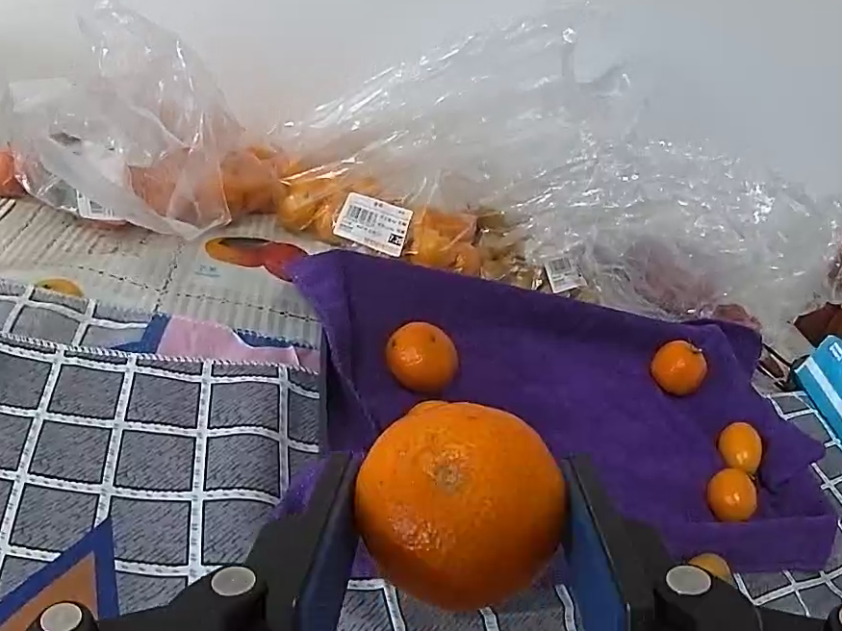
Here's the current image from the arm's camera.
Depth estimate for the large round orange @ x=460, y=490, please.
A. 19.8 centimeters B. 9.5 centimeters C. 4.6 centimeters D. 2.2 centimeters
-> B. 9.5 centimeters
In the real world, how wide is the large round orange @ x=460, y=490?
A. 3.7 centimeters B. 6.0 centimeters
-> A. 3.7 centimeters
